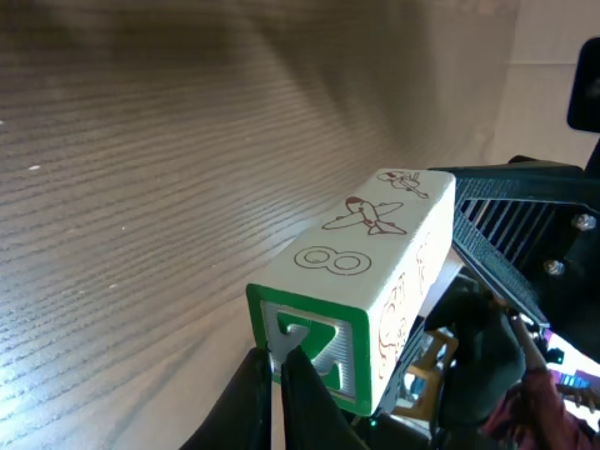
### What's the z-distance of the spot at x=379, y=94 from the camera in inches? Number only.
13.1

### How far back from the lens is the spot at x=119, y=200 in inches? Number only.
6.2

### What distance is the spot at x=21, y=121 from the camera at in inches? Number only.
4.8

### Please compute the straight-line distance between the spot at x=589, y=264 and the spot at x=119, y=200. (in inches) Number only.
7.4

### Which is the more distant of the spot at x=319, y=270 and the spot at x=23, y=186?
spot at x=23, y=186

